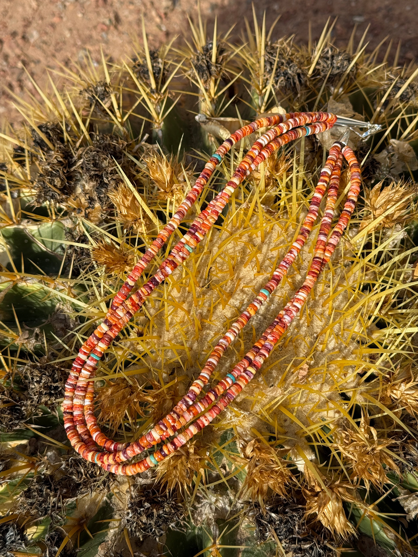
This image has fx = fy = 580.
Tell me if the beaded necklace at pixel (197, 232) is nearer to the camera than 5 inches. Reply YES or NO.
NO.

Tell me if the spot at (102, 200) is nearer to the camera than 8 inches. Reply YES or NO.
NO.

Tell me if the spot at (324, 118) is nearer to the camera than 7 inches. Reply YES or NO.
NO.

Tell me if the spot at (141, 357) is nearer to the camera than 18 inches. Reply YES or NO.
YES.

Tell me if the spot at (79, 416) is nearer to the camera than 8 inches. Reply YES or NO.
NO.

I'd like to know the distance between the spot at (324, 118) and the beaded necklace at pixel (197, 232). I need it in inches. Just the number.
4.1

